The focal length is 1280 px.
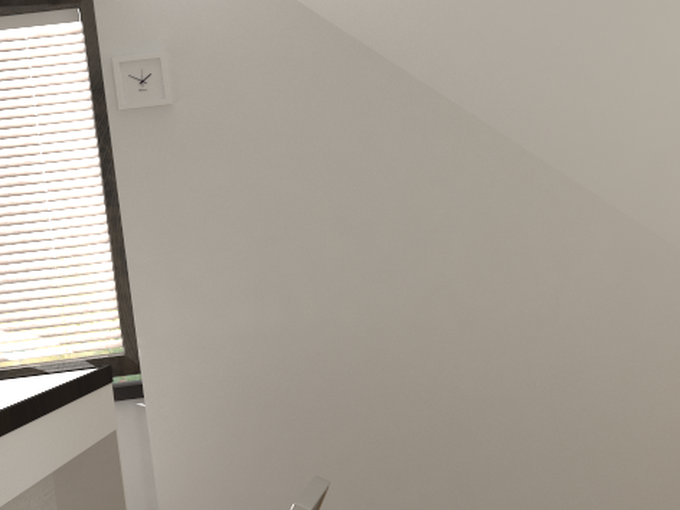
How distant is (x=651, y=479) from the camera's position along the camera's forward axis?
14.5ft

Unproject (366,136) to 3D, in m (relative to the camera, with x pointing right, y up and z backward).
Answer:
(0.09, 0.41, -4.45)

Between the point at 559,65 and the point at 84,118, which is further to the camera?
the point at 84,118

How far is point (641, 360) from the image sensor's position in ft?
14.5

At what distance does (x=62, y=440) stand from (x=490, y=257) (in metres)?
1.73

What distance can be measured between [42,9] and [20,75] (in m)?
0.25

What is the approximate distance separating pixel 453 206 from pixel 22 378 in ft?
5.05

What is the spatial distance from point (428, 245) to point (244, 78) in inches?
33.8

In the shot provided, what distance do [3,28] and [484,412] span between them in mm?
2230

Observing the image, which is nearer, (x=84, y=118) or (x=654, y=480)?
(x=654, y=480)

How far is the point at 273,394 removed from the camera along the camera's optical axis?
14.6 feet

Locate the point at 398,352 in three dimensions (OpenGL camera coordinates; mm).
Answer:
(205, -339, -4451)

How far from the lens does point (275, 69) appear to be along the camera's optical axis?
446 cm

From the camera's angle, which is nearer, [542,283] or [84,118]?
[542,283]

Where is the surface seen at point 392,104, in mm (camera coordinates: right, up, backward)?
(185, 523, -4450)

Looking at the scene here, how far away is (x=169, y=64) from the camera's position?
14.7 ft

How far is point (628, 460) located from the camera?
14.5 ft

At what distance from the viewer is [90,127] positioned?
4787 mm

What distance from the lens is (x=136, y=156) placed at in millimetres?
4481

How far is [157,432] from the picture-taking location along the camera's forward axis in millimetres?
4477

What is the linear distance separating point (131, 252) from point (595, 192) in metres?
1.62
